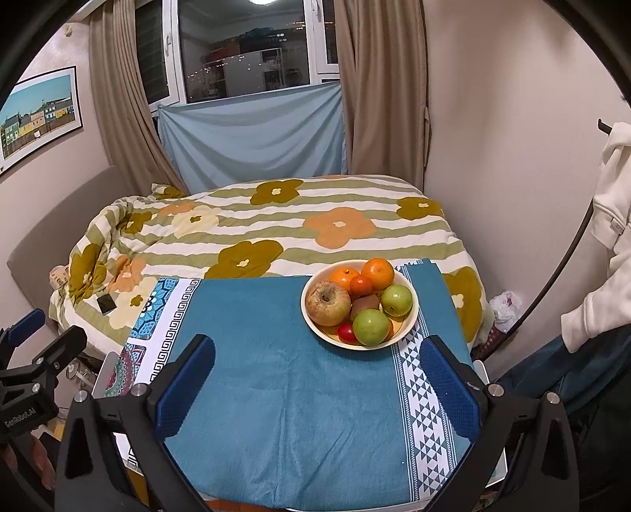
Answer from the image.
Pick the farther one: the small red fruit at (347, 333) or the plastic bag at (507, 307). The plastic bag
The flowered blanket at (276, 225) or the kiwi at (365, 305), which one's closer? The kiwi
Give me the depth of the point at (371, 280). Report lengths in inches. 15.7 in
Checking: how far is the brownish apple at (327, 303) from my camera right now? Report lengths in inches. 14.2 in
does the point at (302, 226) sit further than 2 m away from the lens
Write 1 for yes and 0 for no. 0
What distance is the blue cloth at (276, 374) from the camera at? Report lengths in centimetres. 34.1 cm
